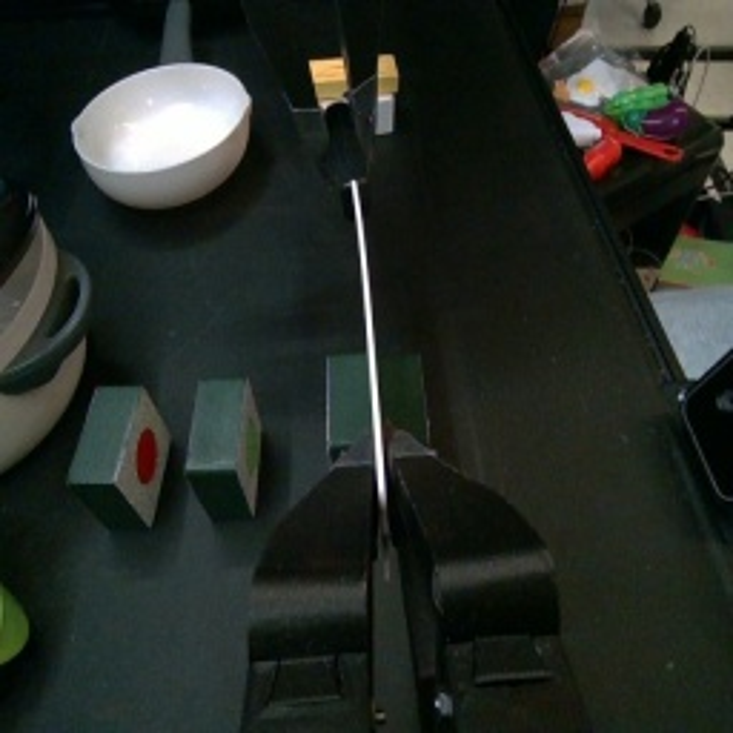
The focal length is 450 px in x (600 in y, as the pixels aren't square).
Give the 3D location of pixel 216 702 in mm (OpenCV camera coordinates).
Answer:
(-62, 102, 181)

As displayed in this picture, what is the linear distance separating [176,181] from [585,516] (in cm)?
28.3

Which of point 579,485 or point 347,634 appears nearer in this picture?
point 347,634

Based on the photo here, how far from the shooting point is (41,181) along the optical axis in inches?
13.48

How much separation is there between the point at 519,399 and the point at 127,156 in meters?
0.315

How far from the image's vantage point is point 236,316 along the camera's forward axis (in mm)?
274

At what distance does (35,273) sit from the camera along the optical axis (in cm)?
20.9

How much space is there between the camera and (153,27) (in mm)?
454

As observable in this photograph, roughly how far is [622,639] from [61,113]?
495 millimetres

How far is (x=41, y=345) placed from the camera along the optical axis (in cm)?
20.1

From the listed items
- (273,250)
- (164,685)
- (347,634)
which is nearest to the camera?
(347,634)

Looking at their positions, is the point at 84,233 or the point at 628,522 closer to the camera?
the point at 628,522

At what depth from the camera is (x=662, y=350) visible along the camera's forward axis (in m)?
0.254

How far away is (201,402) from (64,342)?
0.226 feet

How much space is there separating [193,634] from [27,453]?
4.55 inches

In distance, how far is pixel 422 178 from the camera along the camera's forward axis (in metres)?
0.329

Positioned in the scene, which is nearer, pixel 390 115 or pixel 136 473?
pixel 136 473

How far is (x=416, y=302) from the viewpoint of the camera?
0.903 feet

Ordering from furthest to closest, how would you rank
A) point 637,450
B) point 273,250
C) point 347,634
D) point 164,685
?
point 273,250, point 637,450, point 164,685, point 347,634

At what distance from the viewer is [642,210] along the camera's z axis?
2.065 feet

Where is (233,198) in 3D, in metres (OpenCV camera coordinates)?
(-0.098, -0.093, 0.326)

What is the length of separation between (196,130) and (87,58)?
17.5 centimetres

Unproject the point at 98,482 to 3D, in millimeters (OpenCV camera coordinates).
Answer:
(-111, 35, 183)
